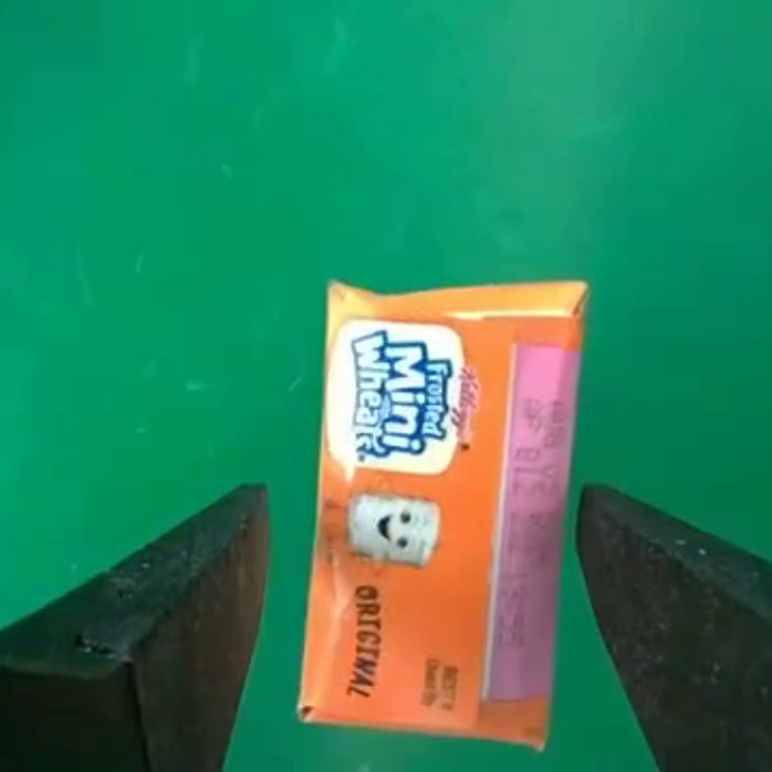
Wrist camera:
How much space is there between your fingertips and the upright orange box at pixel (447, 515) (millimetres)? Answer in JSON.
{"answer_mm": 4}
